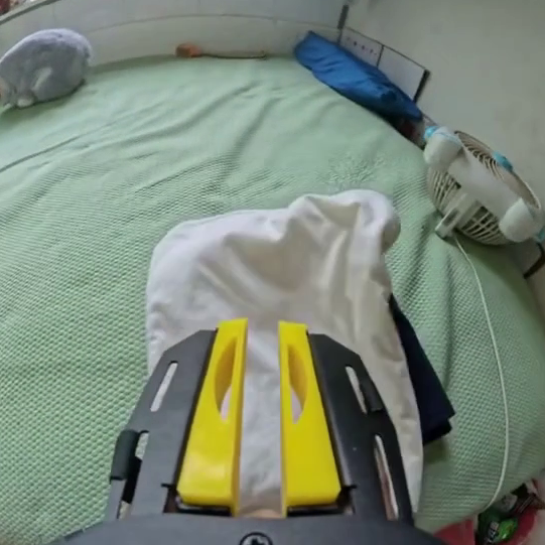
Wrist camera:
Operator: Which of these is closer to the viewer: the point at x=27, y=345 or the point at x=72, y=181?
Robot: point at x=27, y=345
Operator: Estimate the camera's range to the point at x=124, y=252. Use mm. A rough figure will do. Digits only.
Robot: 317
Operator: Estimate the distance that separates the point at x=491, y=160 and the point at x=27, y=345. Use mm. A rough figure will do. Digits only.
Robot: 707
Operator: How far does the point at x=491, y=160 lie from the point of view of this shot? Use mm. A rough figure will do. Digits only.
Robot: 384
